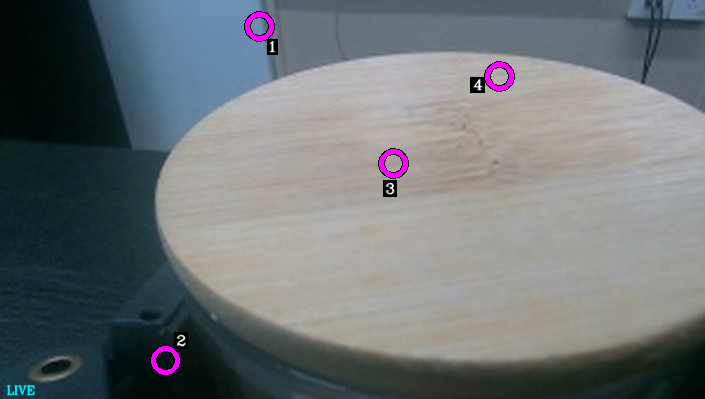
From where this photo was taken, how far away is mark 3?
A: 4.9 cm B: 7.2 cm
B
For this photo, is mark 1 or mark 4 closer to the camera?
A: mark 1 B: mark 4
B
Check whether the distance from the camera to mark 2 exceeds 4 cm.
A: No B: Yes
B
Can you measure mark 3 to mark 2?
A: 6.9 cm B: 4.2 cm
B
